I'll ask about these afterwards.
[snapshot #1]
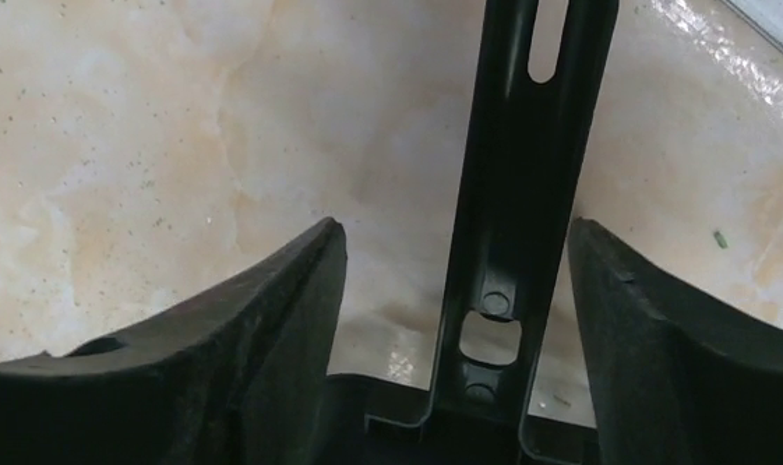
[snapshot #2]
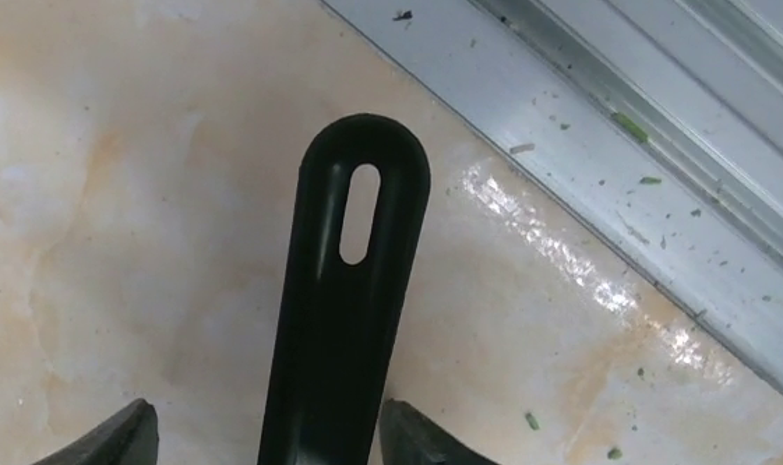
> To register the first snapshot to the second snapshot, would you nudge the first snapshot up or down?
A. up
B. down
B
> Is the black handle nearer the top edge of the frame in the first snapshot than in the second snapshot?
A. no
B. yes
B
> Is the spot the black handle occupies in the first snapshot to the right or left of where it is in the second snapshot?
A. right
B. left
A
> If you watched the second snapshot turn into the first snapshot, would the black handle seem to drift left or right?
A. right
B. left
A
